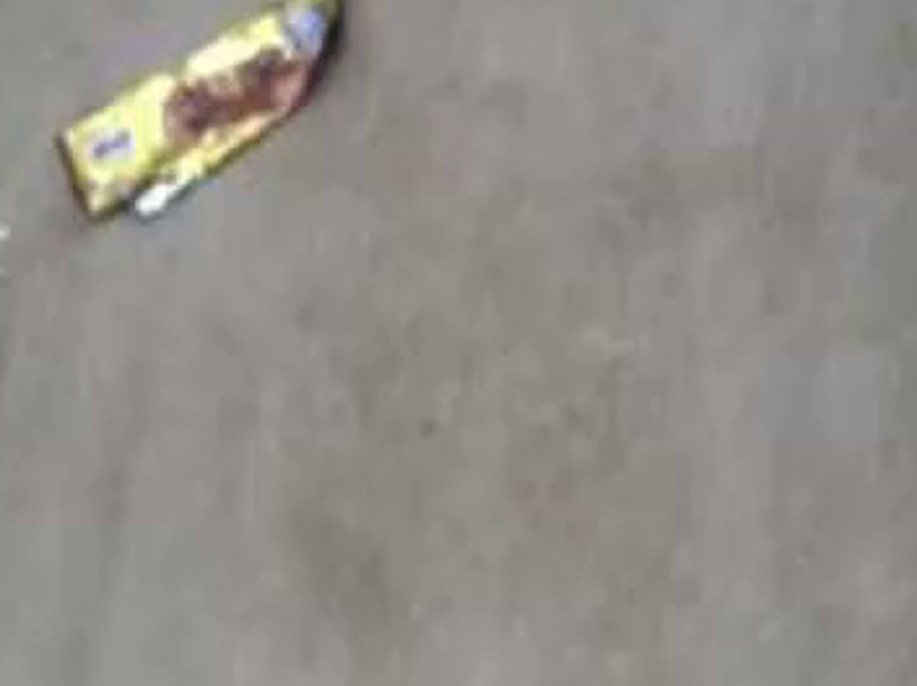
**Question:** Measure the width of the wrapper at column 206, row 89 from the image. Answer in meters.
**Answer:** 0.066

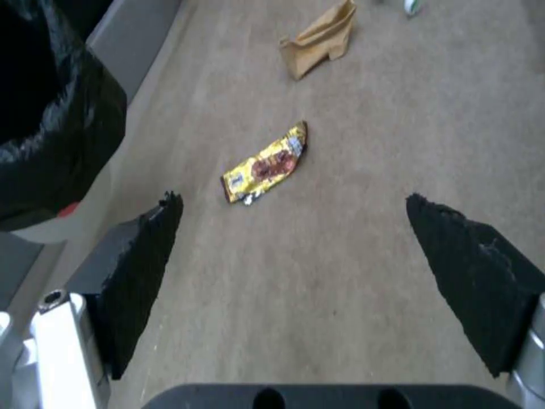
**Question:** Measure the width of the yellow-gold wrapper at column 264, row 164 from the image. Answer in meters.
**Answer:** 0.072

